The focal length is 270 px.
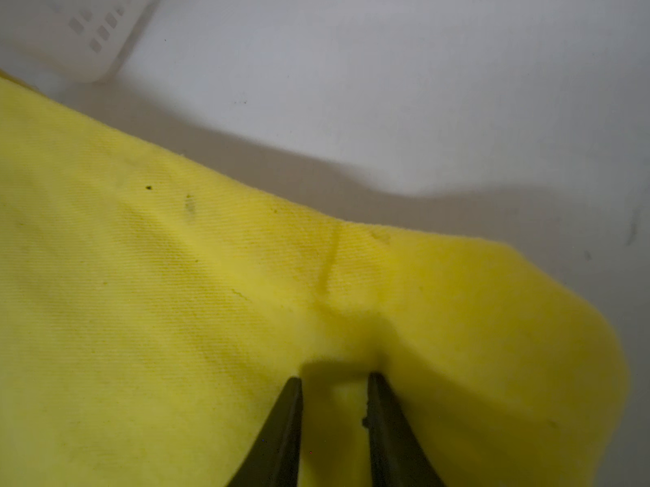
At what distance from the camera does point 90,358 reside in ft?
0.349

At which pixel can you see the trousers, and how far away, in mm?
(147, 295), 105 mm

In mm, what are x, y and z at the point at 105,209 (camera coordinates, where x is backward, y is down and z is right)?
(-115, -13, -90)

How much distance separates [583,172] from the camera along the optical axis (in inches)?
4.17

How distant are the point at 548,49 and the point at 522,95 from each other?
0.027 meters

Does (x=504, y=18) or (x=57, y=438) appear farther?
(x=504, y=18)

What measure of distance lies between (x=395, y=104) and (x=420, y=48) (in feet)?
0.116

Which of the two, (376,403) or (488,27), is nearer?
(376,403)

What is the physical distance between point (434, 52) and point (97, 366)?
20.0 centimetres

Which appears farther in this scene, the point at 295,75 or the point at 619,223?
the point at 295,75

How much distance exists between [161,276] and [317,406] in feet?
0.241

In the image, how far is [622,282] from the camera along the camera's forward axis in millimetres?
94

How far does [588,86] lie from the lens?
11.4cm

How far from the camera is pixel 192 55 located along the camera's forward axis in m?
0.191

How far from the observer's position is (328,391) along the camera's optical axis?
101 mm

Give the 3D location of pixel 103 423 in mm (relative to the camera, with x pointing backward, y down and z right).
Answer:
(-103, 60, -79)

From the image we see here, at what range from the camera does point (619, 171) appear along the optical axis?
10.2cm

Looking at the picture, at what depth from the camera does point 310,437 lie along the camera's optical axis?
99 millimetres
